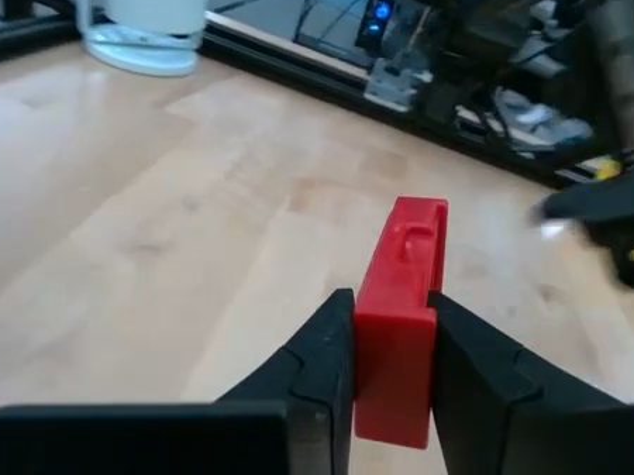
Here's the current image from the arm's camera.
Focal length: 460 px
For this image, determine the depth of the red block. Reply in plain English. I'd say 8.5 centimeters.
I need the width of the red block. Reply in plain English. Roughly 1.6 centimeters.
